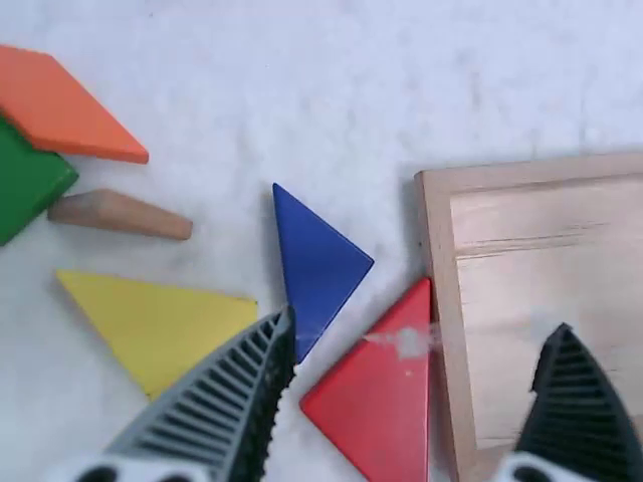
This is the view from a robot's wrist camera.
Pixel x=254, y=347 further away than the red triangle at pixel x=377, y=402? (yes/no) No.
